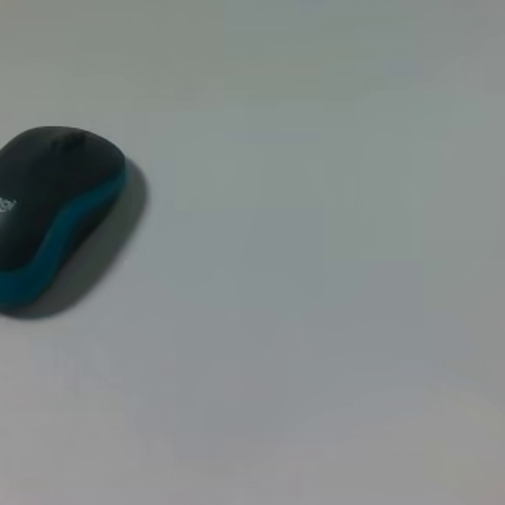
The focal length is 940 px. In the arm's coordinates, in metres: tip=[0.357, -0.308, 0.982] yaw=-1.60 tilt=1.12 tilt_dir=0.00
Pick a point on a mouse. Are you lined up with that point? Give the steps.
Mouse: pixel (33, 217)
Going straight down, the gripper lands: below the image
Error right in the image ≈ -0.097 m
Error up in the image ≈ 0.185 m
Image right, in the arm's axes = (cos(yaw), sin(yaw)) = (cos(-1.60), sin(-1.60)) = (-0.029, -1.000)
Image up, in the arm's axes = (-sin(yaw), cos(yaw)) = (1.000, -0.029)
Move = error right * image right + error up * image up = -0.097 * (-0.029, -1.000) + 0.185 * (1.000, -0.029) = (0.188, 0.092) m
Target = tip + move = (0.357, -0.308) + (0.188, 0.092) = (0.545, -0.216) m
Length of the move = sqrt(0.188^2 + 0.092^2) = 0.209 m
Lined up (within 0.02 m)? 0.209 >= 0.02, so no
